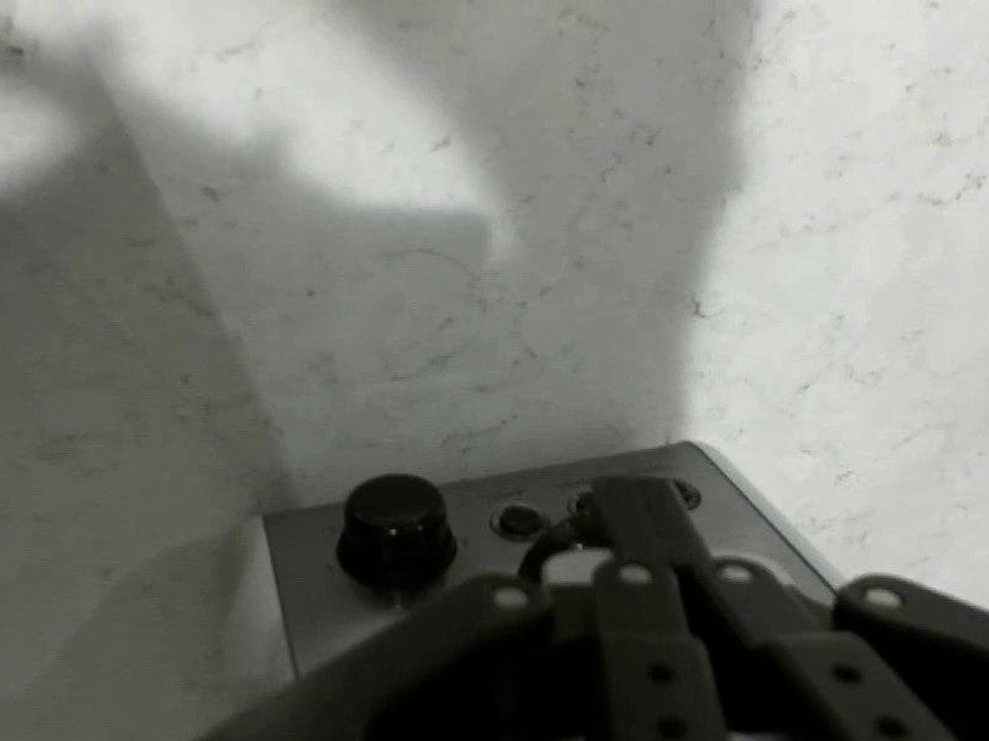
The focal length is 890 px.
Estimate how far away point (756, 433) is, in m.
0.314
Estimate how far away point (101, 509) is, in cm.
24.9
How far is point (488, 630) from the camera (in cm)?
11.3
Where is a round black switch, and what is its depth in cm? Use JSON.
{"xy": [398, 543], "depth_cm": 21.3}
